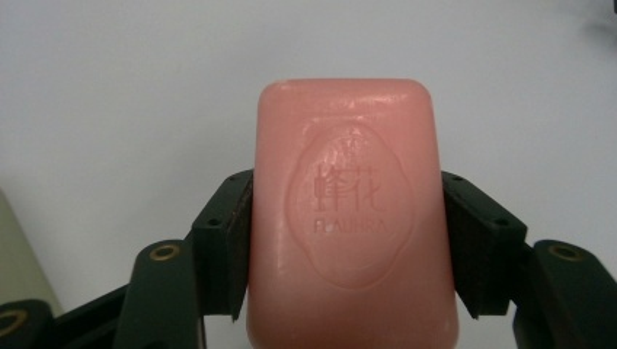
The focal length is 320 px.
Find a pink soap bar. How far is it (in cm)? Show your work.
Pixel: (352, 288)
Endpoints: (253, 214), (444, 214)
Apparent size = 444 − 253 = 191 px
Physical size ≈ 4.9 cm
Depth = focal length × physical size / apparent size = 320 × 4.9 / 191 = 8.2 cm
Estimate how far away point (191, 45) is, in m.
0.205
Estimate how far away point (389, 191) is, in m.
0.080
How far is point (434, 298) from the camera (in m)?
0.075
